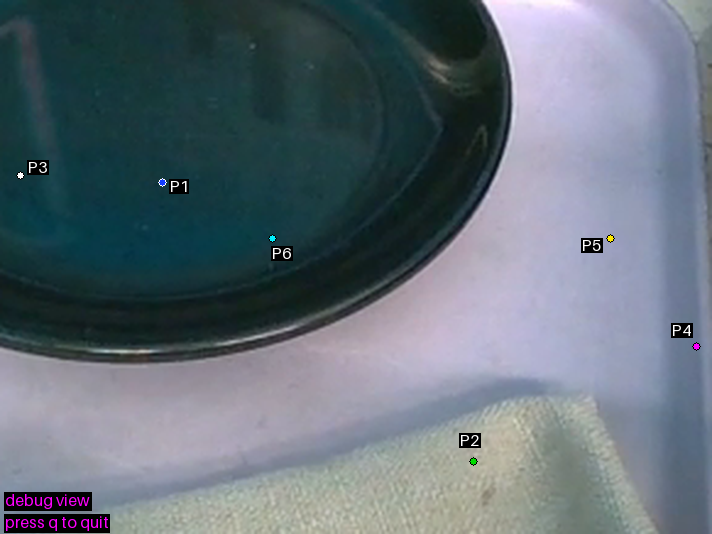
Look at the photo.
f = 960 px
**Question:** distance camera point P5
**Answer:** Approximately 20.6 cm.

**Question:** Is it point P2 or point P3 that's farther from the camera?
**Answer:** Point P3.

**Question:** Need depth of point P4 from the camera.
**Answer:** Approximately 18.7 cm.

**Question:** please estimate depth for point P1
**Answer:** Approximately 19.4 cm.

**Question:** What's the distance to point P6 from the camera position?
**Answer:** Approximately 18.4 cm.

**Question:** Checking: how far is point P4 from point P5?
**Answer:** Approximately 3.1 cm.

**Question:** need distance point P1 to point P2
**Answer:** Approximately 8.5 cm.

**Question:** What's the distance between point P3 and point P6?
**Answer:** Approximately 5.3 cm.

